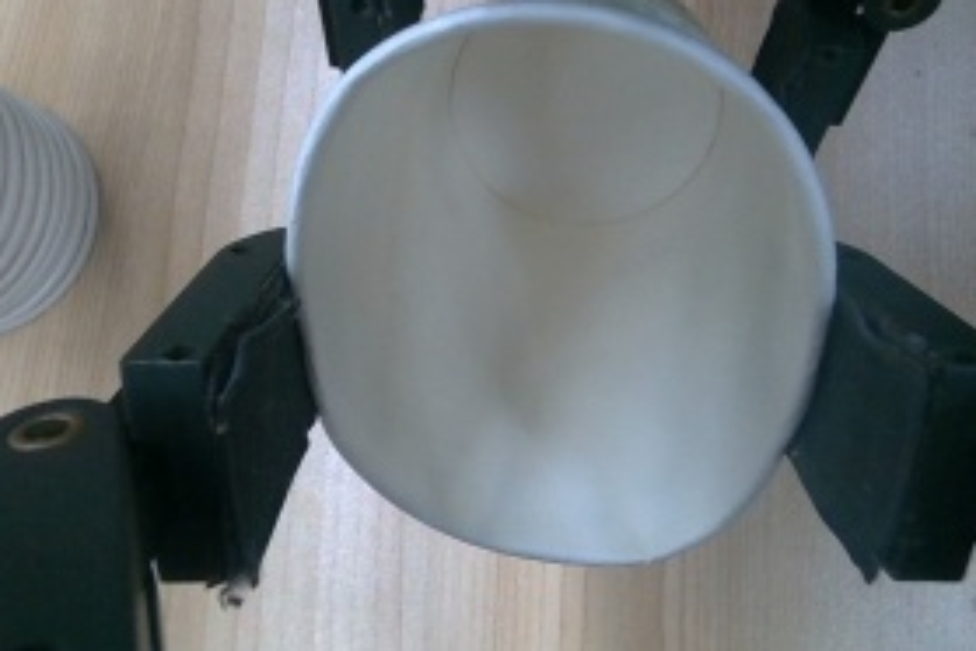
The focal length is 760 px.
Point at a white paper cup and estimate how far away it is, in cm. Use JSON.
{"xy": [564, 243], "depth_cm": 14.2}
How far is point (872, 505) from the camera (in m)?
0.079
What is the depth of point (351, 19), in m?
0.132
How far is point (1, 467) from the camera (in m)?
0.066
